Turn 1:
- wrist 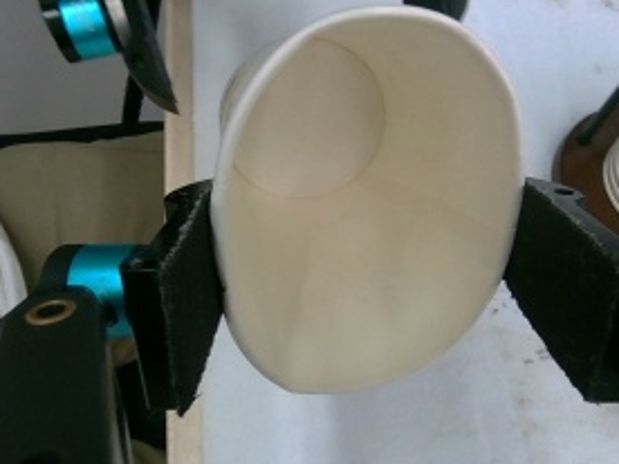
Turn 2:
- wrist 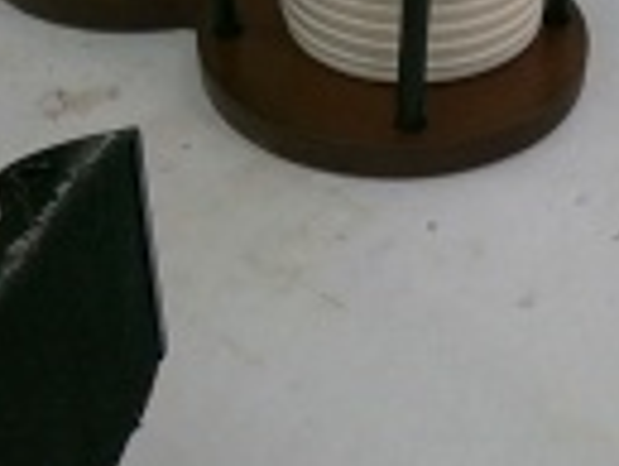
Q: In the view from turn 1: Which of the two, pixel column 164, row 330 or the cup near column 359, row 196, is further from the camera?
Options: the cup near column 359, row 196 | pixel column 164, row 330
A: the cup near column 359, row 196
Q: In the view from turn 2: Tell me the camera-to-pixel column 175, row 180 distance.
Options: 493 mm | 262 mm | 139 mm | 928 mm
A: 262 mm
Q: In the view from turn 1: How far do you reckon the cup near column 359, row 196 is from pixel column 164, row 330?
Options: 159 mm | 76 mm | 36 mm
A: 76 mm
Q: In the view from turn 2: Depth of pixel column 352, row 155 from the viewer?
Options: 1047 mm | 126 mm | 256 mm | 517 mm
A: 256 mm
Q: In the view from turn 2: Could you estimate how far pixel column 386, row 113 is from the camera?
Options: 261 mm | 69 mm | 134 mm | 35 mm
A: 261 mm
